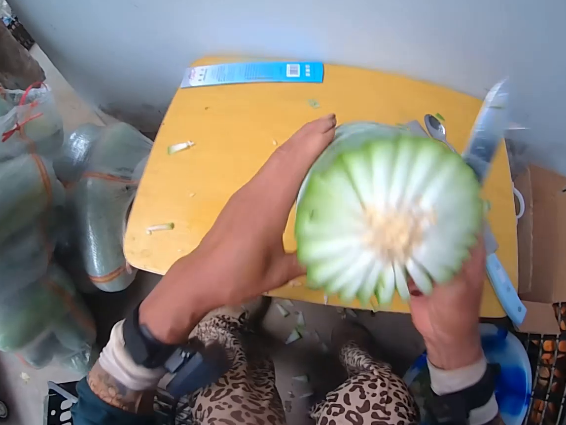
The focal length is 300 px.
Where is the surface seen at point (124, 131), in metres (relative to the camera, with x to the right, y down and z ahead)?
(-0.347, -0.179, 0.583)

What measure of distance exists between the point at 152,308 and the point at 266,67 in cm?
42.8

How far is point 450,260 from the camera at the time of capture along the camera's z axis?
0.173 m

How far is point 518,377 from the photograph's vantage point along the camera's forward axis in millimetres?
459

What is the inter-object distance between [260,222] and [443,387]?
236 millimetres

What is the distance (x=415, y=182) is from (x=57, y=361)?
0.818 m

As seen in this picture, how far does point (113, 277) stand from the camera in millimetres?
503

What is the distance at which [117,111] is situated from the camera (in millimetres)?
727

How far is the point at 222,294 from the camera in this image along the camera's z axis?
207 mm

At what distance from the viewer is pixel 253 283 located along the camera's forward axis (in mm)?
205

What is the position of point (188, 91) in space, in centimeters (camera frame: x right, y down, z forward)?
(-16.4, -21.0, 48.2)

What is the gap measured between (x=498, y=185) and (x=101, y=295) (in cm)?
79.8

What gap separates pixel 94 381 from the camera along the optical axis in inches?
8.43

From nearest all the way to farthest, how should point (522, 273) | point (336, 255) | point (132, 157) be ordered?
point (336, 255)
point (522, 273)
point (132, 157)

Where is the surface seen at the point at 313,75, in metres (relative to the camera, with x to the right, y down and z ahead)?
(0.051, -0.233, 0.478)

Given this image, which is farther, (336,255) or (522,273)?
(522,273)

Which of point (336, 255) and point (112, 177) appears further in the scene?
point (112, 177)

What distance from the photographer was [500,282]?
1.098 ft

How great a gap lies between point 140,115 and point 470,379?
892 mm

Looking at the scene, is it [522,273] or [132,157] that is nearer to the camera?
[522,273]

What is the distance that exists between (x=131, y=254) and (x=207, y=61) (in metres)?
0.368

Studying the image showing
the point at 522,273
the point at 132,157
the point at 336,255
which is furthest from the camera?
the point at 132,157

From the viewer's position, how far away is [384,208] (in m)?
0.159
